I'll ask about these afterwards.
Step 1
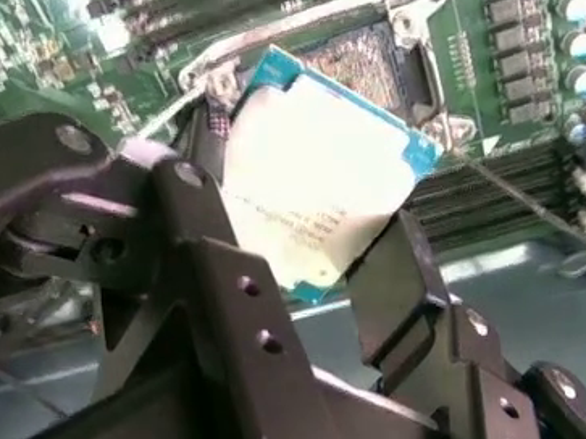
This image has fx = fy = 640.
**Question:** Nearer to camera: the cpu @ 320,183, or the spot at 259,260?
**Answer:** The spot at 259,260 is closest.

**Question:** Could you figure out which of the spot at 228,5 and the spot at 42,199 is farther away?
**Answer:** That's the spot at 228,5.

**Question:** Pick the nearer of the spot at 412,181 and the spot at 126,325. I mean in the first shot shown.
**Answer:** It's the spot at 126,325.

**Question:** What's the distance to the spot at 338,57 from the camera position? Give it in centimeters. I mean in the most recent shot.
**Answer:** That's 24.1 centimetres.

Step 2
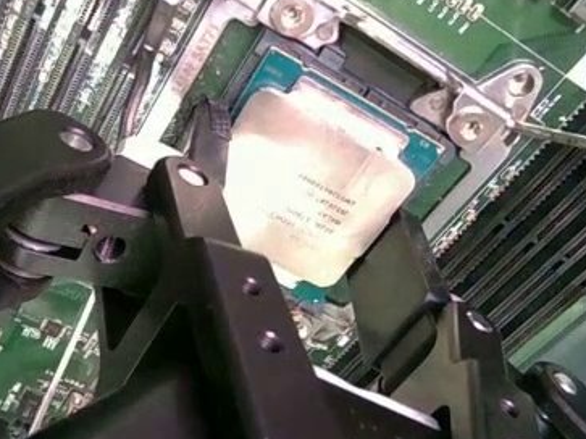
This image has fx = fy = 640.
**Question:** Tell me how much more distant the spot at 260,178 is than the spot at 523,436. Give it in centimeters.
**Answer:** Around 5.3 centimetres, I think.

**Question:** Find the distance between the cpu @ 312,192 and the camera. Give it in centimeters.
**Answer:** Somewhere near 14.8 centimetres.

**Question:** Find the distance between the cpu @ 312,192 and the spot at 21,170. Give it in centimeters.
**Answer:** Straight line: 7.1 centimetres.

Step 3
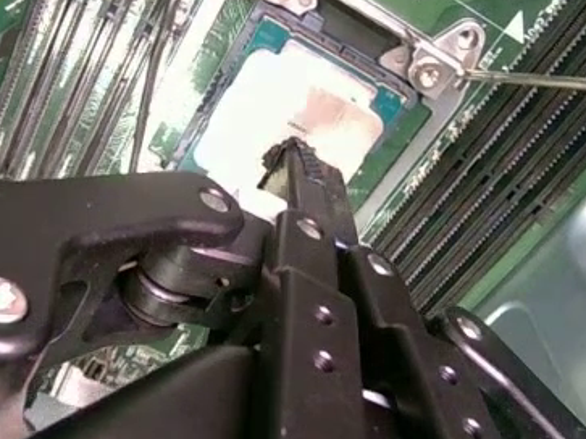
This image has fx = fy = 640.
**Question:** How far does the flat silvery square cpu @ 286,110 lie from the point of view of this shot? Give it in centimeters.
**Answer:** Its depth is about 17.7 centimetres.

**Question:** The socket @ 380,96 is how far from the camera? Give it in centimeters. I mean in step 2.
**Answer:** 14.3 centimetres.

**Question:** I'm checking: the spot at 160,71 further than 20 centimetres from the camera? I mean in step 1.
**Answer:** yes

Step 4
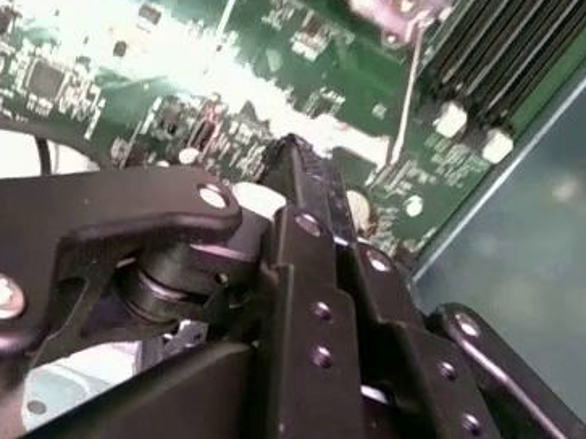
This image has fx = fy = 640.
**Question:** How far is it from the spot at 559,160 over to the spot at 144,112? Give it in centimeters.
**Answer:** Approximately 14.9 centimetres.

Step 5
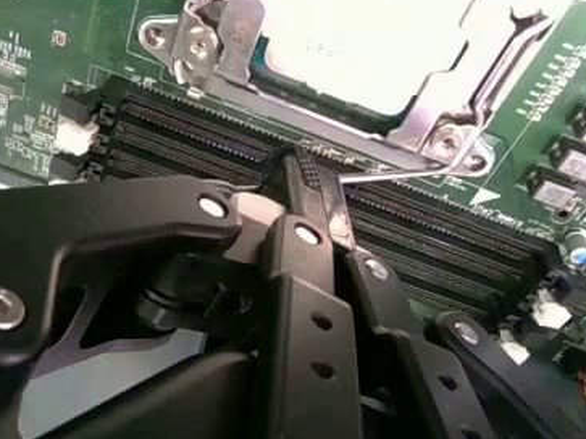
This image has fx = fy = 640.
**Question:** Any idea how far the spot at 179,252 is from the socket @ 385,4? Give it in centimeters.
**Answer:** They're about 8.2 centimetres apart.

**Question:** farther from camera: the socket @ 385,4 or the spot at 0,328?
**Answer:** Farther: the socket @ 385,4

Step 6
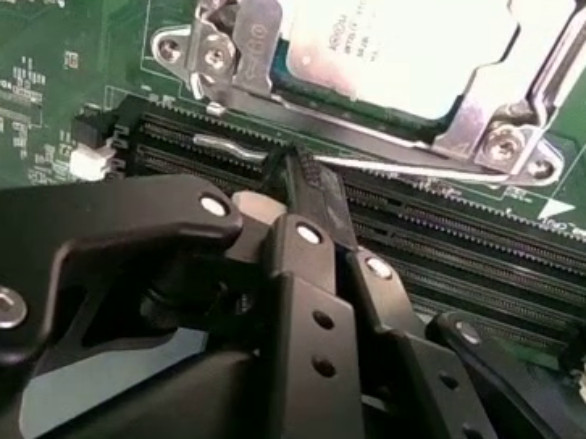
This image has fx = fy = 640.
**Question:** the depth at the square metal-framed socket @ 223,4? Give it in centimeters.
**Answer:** Approximately 14.3 centimetres.

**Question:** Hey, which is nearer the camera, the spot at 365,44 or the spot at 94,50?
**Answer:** Should be the spot at 365,44.

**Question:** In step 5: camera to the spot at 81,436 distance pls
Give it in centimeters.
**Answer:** About 6.7 centimetres from the camera.

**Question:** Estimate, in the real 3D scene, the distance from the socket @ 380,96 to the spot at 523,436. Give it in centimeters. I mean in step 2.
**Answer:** approx 7.8 centimetres

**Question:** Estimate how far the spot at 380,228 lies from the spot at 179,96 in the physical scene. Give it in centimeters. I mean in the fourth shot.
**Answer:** It comes to 9.8 centimetres.

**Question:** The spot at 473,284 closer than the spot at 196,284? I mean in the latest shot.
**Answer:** no

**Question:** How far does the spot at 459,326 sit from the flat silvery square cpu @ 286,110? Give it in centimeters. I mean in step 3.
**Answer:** About 8.1 centimetres, straight-line.

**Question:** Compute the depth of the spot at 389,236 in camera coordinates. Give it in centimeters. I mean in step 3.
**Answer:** It's roughly 20.7 centimetres from the lens.

